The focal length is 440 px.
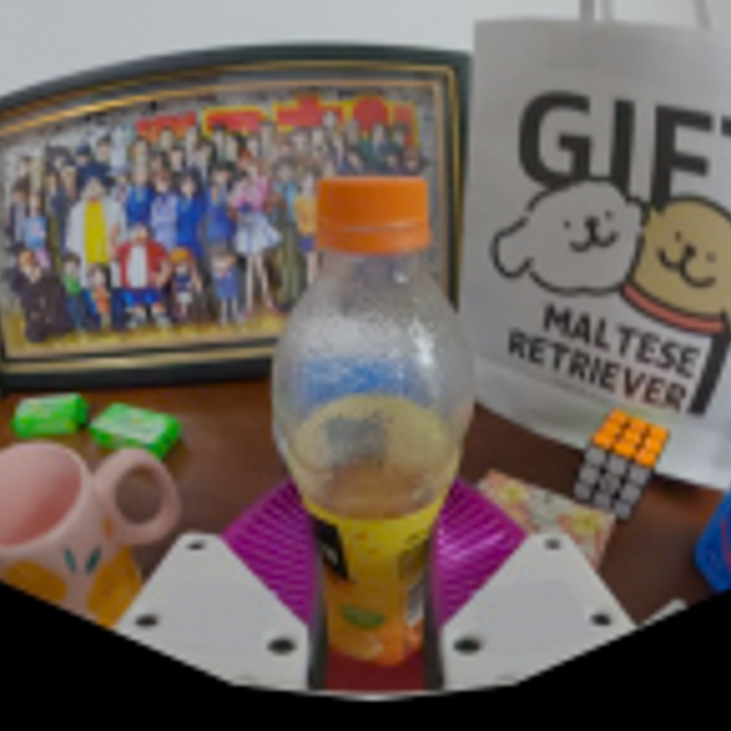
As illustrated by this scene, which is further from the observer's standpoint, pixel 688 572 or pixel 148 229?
pixel 148 229

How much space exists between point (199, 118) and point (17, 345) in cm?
34.4

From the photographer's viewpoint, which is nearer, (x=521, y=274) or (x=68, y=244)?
(x=521, y=274)

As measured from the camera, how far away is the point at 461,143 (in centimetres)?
42.5

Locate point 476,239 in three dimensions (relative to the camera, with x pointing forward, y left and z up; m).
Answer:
(0.359, -0.096, 0.107)

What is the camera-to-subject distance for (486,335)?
0.38 m

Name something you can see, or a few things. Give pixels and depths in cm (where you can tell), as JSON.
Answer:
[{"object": "pink mug", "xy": [47, 511], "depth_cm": 20.7}, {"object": "clear plastic bottle", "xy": [370, 370]}, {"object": "white gift bag", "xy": [642, 244], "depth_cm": 25.9}]

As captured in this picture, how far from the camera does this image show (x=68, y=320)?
1.341 feet

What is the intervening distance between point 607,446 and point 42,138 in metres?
0.61

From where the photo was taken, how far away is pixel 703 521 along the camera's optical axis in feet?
0.82

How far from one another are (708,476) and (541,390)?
0.17 meters

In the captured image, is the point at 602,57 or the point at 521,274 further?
the point at 521,274

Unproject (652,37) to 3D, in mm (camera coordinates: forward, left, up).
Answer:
(186, -201, 216)

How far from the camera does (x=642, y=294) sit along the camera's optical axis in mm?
271

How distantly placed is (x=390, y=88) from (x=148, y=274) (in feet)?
1.08

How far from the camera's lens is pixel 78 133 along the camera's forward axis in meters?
0.35

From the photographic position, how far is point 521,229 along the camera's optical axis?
1.066 feet

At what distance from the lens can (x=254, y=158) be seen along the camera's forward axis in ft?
1.33
